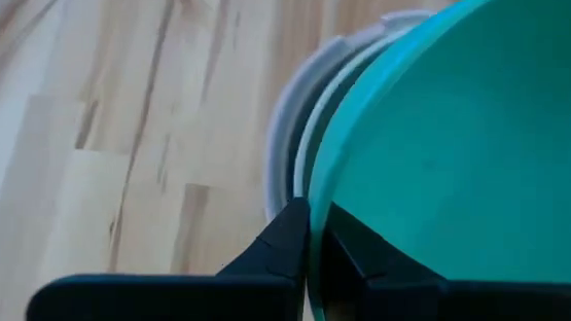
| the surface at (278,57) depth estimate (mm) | 279 |
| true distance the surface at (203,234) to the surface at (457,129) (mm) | 184 |
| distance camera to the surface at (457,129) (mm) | 123 |
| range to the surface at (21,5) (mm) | 269 |
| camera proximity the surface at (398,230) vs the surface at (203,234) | surface at (398,230) |
